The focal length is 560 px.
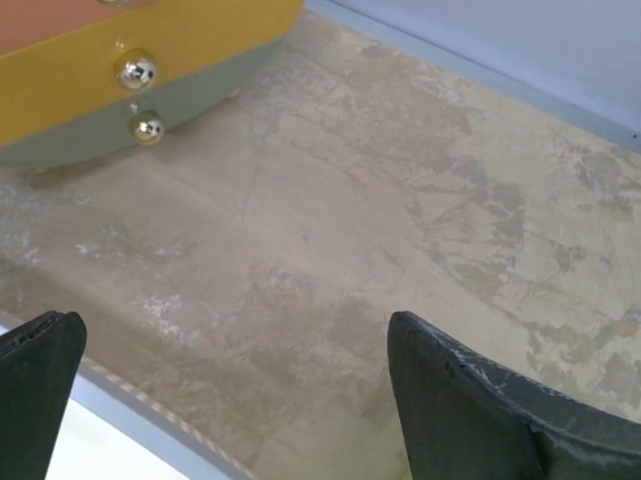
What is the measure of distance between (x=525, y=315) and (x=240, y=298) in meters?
0.228

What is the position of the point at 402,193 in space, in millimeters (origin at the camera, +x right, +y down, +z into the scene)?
(64, -38, 459)

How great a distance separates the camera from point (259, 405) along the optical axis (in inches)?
15.76

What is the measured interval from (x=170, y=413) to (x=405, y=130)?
0.949 ft

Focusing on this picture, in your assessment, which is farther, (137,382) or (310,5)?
(310,5)

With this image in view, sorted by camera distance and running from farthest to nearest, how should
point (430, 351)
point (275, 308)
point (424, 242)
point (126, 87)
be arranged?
point (424, 242) > point (275, 308) > point (126, 87) > point (430, 351)

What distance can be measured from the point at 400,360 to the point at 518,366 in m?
0.348

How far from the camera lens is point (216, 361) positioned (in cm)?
39.9

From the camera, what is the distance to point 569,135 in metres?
0.506

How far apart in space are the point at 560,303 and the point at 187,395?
0.304m

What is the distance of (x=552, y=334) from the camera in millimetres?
464

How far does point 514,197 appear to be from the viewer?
18.96 inches

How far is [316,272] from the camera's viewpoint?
0.429 m

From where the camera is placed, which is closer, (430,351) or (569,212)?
(430,351)

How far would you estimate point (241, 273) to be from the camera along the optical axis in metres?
0.416

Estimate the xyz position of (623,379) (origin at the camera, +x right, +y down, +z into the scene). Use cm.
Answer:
(23.9, 11.1, 47.1)

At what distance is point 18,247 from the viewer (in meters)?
0.382

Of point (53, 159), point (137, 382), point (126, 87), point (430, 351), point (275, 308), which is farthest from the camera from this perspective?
point (275, 308)

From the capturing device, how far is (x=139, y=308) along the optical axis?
1.290ft

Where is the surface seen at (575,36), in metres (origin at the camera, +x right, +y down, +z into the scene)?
(0.199, -0.160, 0.458)

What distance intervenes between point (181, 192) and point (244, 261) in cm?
7.1

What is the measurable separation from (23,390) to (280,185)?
33.8 centimetres

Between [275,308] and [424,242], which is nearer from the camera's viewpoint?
[275,308]
